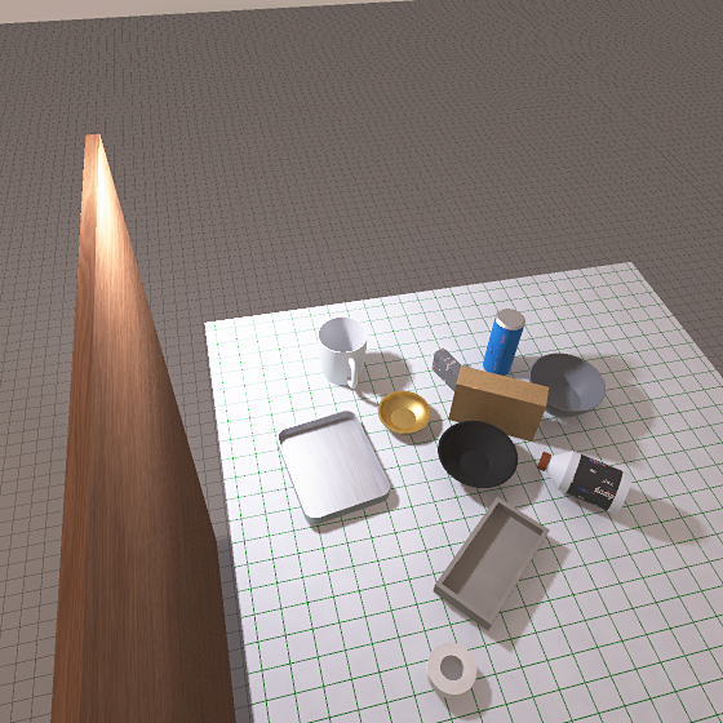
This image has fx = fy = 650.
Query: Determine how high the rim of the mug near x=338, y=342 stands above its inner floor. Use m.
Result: 0.10
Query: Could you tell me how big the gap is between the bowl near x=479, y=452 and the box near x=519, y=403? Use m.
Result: 0.01
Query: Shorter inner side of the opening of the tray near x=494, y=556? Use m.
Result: 0.08
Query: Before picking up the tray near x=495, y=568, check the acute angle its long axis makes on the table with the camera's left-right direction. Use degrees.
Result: 53
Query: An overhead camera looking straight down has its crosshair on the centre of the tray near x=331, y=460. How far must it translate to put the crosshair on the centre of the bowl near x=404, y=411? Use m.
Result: 0.16
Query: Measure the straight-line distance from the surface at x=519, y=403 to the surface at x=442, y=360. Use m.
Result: 0.18
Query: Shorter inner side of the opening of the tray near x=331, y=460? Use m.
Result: 0.14
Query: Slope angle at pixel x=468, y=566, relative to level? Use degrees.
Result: 1
